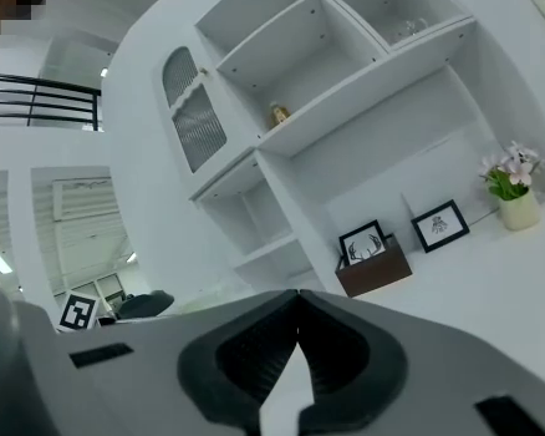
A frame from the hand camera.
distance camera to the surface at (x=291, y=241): 48.5 cm
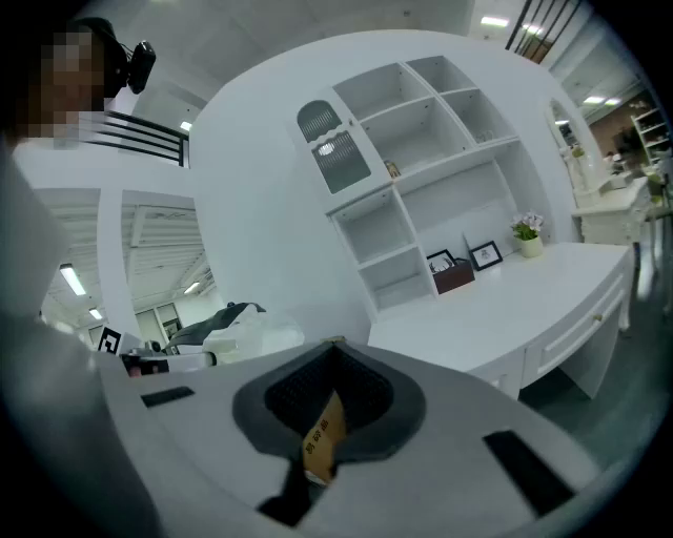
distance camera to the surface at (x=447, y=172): 61.9 cm
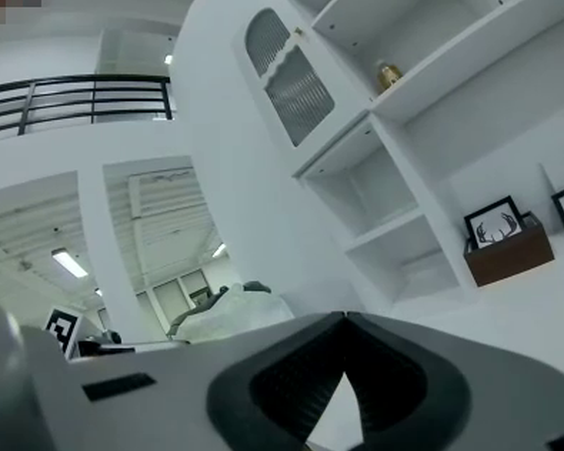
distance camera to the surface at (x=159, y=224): 345.9 cm
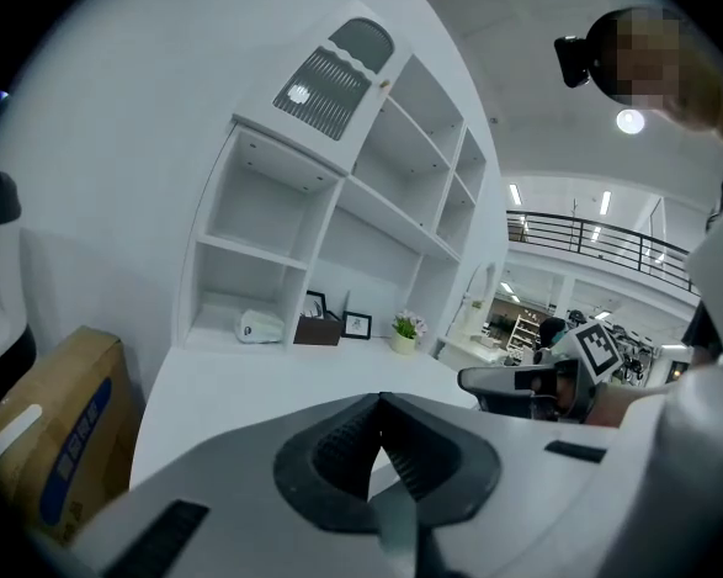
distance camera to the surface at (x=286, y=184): 56.4 cm
